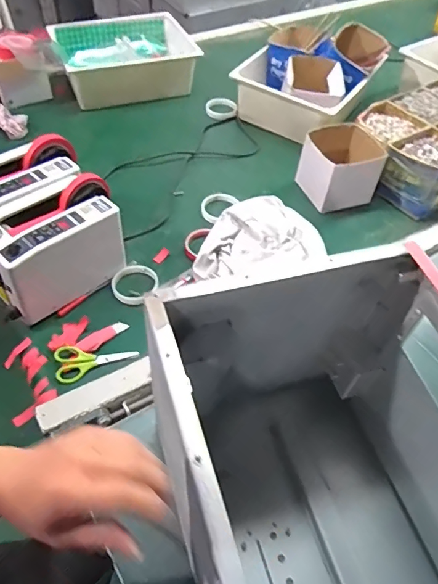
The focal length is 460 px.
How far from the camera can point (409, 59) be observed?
135.5 centimetres

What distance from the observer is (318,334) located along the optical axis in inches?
24.54

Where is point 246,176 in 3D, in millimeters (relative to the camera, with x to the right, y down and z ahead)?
(64, -268, 1092)

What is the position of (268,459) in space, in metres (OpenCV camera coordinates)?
(0.071, 0.239, 0.652)

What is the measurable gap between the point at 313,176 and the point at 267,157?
19.3 centimetres

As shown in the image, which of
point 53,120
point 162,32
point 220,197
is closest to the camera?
point 220,197

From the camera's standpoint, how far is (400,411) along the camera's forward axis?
23.63 inches

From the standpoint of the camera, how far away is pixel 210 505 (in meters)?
0.329

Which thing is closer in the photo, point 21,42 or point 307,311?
point 307,311

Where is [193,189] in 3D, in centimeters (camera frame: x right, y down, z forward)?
(-5.9, -23.0, 105.2)

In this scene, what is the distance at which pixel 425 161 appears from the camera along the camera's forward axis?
0.960m

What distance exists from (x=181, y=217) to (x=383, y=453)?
1.962 ft

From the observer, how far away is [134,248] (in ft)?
2.970

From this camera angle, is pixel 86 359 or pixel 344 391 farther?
pixel 86 359

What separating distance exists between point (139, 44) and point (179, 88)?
0.699ft

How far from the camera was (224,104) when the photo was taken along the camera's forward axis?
1283mm

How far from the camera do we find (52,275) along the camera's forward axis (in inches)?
29.42

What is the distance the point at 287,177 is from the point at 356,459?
67.3cm

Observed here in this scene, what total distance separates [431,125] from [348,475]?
0.783 metres

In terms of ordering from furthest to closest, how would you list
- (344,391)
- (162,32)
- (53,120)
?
(162,32) > (53,120) > (344,391)

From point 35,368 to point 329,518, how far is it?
1.632 feet

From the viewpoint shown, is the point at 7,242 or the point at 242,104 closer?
the point at 7,242

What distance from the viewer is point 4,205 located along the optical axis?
75.7 centimetres
